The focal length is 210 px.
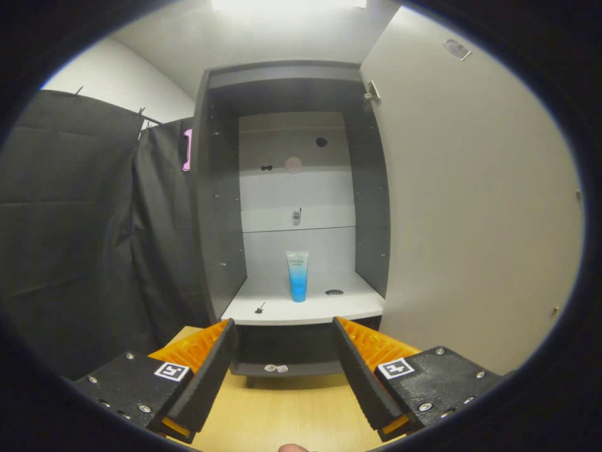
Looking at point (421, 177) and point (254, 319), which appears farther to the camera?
point (254, 319)

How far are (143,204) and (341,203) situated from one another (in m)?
0.91

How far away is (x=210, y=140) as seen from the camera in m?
0.36

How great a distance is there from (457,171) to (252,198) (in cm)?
53.2

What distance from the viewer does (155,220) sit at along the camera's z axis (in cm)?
81.1

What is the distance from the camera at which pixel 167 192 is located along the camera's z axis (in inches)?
34.24

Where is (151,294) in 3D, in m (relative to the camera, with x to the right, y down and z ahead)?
(-0.725, 0.375, 0.754)

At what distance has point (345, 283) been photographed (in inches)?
20.73

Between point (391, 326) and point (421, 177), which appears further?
point (391, 326)

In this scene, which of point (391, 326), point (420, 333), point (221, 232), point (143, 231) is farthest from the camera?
point (143, 231)

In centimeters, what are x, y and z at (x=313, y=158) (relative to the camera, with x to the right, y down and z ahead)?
(4.2, -23.9, 60.4)

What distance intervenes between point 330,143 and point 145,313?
3.875 feet

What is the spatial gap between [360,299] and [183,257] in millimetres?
786

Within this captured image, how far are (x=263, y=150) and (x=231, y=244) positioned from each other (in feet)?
1.15

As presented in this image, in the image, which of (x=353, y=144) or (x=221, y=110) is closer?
(x=221, y=110)

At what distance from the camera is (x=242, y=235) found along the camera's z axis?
599 millimetres

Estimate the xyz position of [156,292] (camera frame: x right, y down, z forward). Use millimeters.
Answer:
(-703, 370, 773)

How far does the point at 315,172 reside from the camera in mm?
605

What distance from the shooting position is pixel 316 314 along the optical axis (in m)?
0.38

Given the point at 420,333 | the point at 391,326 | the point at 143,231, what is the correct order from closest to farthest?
the point at 420,333 → the point at 391,326 → the point at 143,231

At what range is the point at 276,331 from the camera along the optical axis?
554 millimetres

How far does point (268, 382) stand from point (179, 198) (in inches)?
38.26

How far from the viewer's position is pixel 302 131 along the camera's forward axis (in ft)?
1.97
